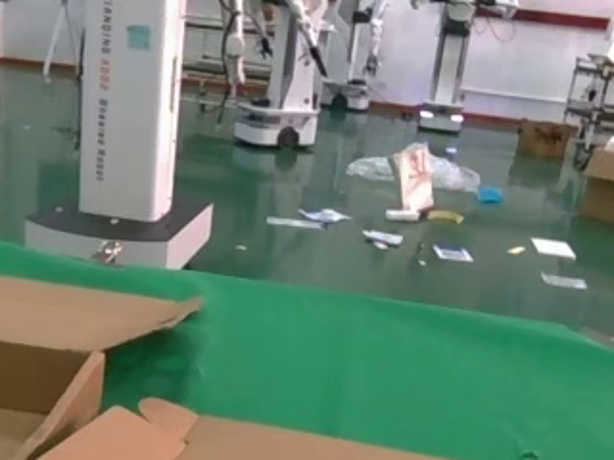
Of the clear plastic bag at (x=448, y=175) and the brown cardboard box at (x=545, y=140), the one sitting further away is the brown cardboard box.
